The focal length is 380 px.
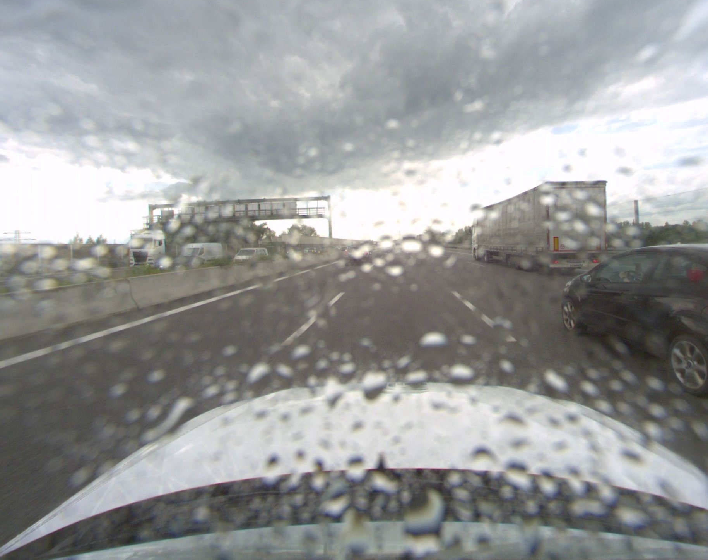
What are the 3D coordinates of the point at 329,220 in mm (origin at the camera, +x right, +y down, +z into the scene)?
(-3146, -8187, 51850)

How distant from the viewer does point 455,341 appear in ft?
19.1

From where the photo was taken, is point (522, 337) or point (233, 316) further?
point (233, 316)

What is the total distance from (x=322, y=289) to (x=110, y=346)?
23.9 feet

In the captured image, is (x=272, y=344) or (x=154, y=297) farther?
(x=154, y=297)

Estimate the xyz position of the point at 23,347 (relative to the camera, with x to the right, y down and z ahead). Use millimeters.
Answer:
(-5188, 1011, 6677)

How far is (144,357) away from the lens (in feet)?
18.9

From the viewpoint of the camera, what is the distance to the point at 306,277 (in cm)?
1838

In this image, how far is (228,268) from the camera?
15.6 metres

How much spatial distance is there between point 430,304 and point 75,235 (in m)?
76.9

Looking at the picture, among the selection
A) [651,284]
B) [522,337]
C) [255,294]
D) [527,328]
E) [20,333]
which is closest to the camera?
[651,284]

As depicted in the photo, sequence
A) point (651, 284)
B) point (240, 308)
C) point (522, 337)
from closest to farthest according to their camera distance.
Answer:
point (651, 284) → point (522, 337) → point (240, 308)

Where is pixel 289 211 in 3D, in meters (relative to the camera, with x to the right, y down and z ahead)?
(-8.66, -9.43, 52.39)

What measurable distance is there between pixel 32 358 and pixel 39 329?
77.2 inches

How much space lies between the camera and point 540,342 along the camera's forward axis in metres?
5.49

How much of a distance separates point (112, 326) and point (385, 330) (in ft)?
18.0

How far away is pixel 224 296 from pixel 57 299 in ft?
14.7

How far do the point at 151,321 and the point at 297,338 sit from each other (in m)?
3.89

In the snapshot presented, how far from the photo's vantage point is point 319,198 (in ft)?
169

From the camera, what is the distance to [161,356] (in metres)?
5.79

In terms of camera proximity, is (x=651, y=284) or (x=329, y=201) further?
(x=329, y=201)

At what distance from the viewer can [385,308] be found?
8.91 m

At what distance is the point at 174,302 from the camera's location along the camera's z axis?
36.2 ft
